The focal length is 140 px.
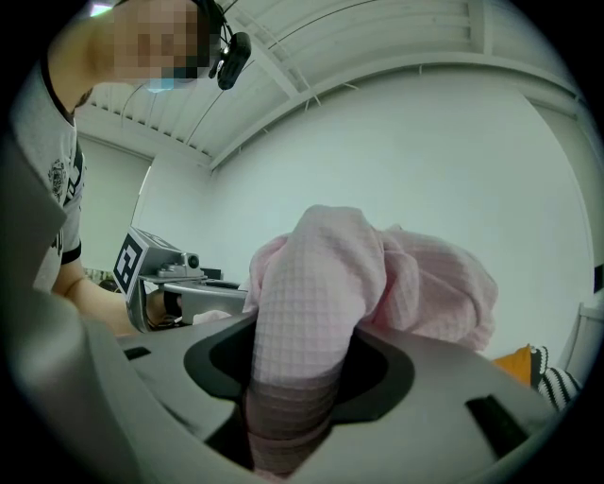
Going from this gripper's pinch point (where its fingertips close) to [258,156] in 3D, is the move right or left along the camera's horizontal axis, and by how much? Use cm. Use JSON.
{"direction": "left", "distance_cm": 55.1}

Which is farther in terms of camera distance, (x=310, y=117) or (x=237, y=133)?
(x=237, y=133)

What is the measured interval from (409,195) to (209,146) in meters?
2.828

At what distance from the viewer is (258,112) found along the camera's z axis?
1.428 m

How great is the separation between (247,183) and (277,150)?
52.7 cm

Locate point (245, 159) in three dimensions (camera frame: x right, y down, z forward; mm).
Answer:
(-791, -1126, 1741)

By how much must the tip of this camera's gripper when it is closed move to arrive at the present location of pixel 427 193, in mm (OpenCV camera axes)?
(659, -302, 480)

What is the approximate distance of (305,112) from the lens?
125.0cm

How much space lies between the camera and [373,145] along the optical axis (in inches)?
31.81

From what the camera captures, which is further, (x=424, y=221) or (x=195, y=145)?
(x=195, y=145)

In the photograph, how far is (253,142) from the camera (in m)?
1.729

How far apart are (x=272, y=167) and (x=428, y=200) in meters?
1.358

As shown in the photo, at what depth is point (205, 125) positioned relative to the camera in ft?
4.902

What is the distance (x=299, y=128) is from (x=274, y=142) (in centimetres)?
35.9

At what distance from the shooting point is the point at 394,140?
721 millimetres

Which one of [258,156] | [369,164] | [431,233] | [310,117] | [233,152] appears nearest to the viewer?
[431,233]

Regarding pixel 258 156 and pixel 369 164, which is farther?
pixel 258 156

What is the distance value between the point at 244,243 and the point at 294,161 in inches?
37.10

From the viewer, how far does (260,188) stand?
4.658 ft

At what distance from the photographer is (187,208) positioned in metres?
1.960

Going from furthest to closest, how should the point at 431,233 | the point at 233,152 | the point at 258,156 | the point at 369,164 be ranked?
the point at 233,152
the point at 258,156
the point at 369,164
the point at 431,233

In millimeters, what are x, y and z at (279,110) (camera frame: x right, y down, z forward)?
(-262, -1465, 1261)

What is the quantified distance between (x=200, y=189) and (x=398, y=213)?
2.848 metres

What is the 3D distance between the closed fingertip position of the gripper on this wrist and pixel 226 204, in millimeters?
2056

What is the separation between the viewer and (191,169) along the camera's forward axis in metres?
1.955

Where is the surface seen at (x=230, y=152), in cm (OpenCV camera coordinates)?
(-114.4, -139.3, 190.8)
